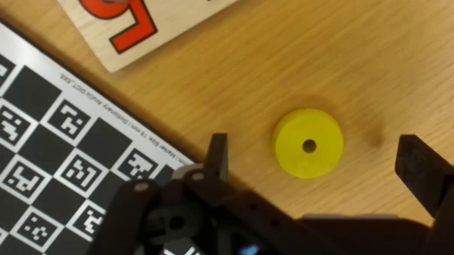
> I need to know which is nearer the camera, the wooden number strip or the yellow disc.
The wooden number strip
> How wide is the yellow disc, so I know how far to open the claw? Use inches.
1.4 inches
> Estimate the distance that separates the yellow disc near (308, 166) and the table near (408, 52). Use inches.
3.0 inches
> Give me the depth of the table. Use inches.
6.1 inches
